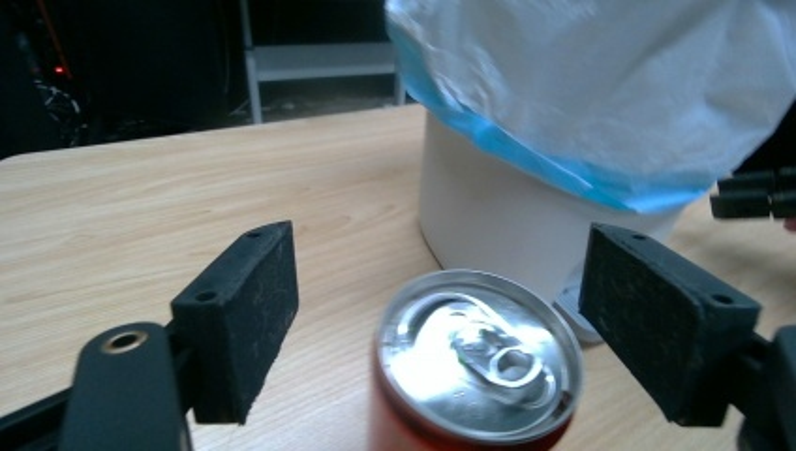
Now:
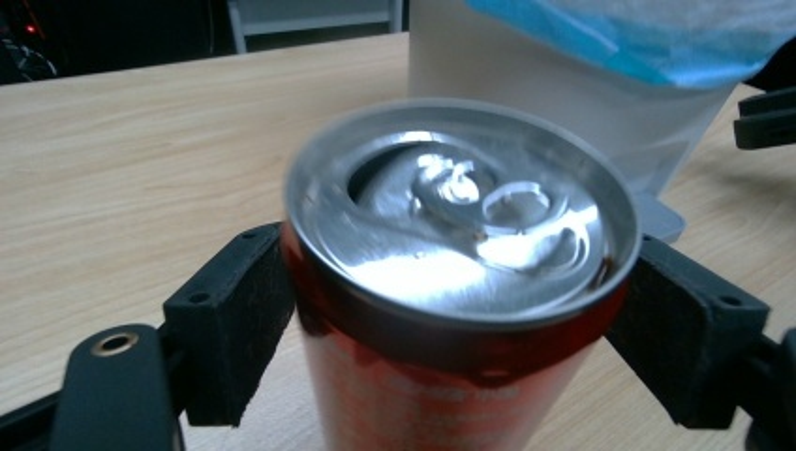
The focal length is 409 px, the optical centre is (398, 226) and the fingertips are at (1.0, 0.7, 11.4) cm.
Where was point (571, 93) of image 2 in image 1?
[557, 209]
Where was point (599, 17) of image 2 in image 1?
[578, 162]
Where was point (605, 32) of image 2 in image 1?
[582, 175]
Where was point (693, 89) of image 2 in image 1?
[651, 212]
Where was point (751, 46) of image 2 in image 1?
[695, 181]
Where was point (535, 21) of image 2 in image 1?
[529, 163]
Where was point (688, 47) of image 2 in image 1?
[645, 184]
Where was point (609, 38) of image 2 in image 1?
[584, 179]
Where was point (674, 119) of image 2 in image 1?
[641, 225]
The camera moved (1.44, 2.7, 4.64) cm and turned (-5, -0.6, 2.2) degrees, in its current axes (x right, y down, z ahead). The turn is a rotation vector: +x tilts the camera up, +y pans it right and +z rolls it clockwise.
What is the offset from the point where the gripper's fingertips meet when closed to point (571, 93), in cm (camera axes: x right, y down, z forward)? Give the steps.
In image 1: (557, 209)
Lens distortion: small
Without the rotation = (557, 209) rotated by (5, 0.6, -2.2) degrees = (562, 167)
Disparity in y = 167 - 93 = 74 px
Pixels from centre = 167 - 226 = -59 px
Depth = (focal length * move down - pixels from centre * move ahead) / disparity = (409 * 2.7 - (-59) * 4.64) / 74 = (1104.3 - (-273.76)) / 74 = 1378.06 / 74 = 18.6 cm
Right of the camera = (x - centre x) * depth / focal length = (571 - 398) * 18.6 / 409 = 7.9 cm
Down from the camera = (y - centre y) * depth / focal length = (93 - 226) * 18.6 / 409 = -6.0 cm
Offset = (right, down, depth) - fingertips = (7.9, -6.0, 18.6) - (1.0, 0.7, 11.4) = (6.9, -6.7, 7.2) cm
Between the fingers? no
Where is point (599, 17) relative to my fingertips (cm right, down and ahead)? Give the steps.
In image 1: (578, 162)
Lens distortion: small
Without the rotation = (578, 162) rotated by (5, 0.6, -2.2) degrees = (583, 117)
Disparity in y = 117 - 17 = 100 px
Pixels from centre = 117 - 226 = -109 px
Depth = (focal length * move down - pixels from centre * move ahead) / disparity = (409 * 2.7 - (-109) * 4.64) / 100 = (1104.3 - (-505.76)) / 100 = 1610.06 / 100 = 16.1 cm
Right of the camera = (x - centre x) * depth / focal length = (599 - 398) * 16.1 / 409 = 7.9 cm
Down from the camera = (y - centre y) * depth / focal length = (17 - 226) * 16.1 / 409 = -8.2 cm
Offset = (right, down, depth) - fingertips = (7.9, -8.2, 16.1) - (1.0, 0.7, 11.4) = (6.9, -8.9, 4.7) cm
Between the fingers? no
